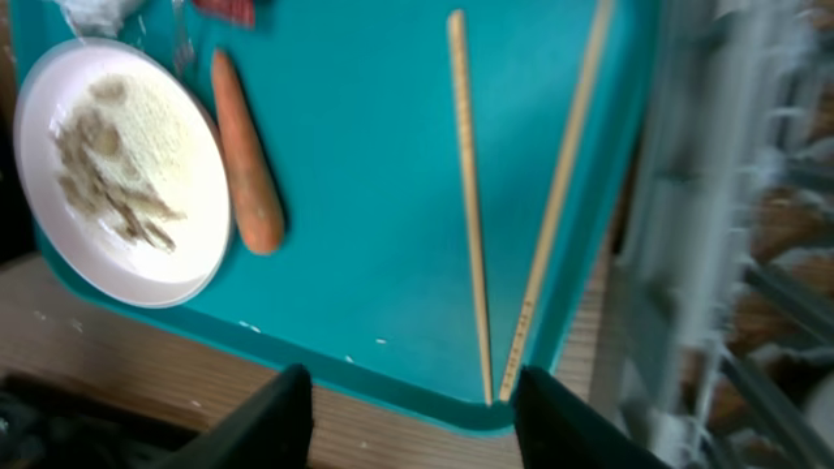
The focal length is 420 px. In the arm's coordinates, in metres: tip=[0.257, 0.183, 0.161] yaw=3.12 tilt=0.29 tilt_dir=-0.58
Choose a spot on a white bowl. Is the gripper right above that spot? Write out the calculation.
White bowl: at (149, 278)
Where the gripper would land: (484, 216)
Gap right in the picture ≈ -0.260 m
Gap up in the picture ≈ -0.068 m
Picture right, in the arm's axes = (cos(yaw), sin(yaw)) = (cos(3.12), sin(3.12)) = (-1.000, 0.022)
Picture up, in the arm's axes = (-sin(yaw), cos(yaw)) = (-0.022, -1.000)
Move = gap right × picture right + gap up × picture up = -0.260 × (-1.000, 0.022) + (-0.068) × (-0.022, -1.000) = (0.261, 0.062) m
New position = tip + move = (0.257, 0.183) + (0.261, 0.062) = (0.518, 0.245) m
Distance to move = √(0.261² + 0.062²) = 0.268 m
Lined up (within 0.02 m)? 0.268 ≥ 0.02, so no
